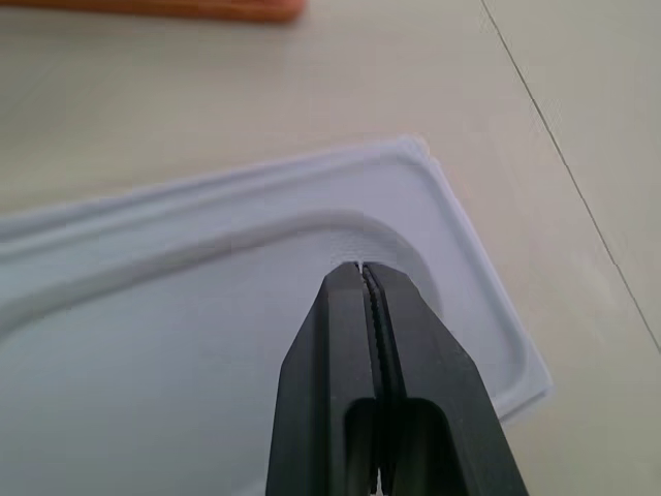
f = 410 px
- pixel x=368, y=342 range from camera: 6.6 cm
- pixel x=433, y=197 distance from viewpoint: 15.2 cm
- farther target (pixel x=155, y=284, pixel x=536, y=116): Pixel x=536, y=116
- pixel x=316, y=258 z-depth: 12.5 cm
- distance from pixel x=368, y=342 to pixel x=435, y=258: 8.0 cm
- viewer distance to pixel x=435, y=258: 13.9 cm
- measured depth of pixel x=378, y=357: 6.5 cm
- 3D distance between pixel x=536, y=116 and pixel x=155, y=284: 19.9 cm
